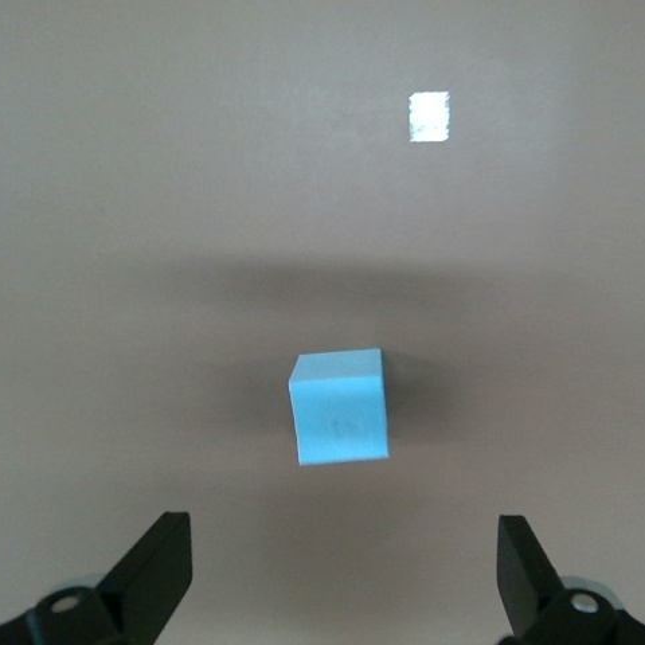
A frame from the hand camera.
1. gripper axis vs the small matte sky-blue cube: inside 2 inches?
Yep
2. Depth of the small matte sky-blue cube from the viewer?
13.4 inches
